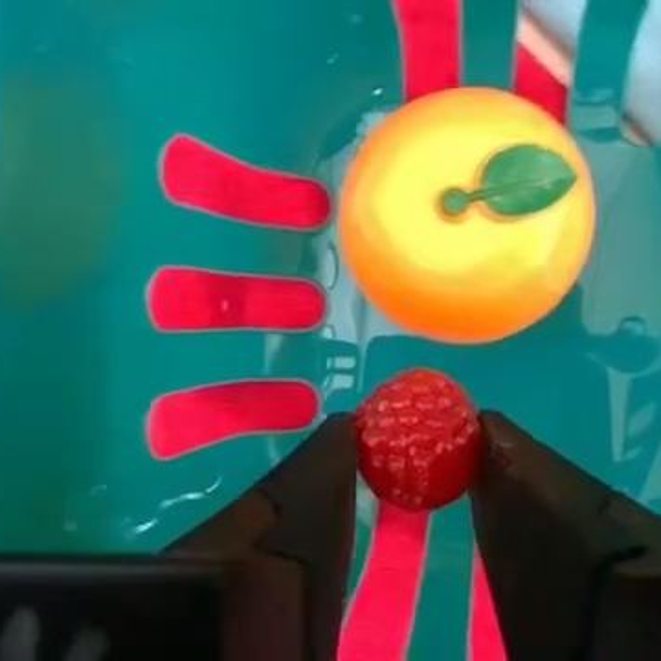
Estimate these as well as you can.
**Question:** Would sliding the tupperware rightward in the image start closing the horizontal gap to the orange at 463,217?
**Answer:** yes

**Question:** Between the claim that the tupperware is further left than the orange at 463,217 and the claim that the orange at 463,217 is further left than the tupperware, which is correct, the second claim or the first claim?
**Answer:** the first claim

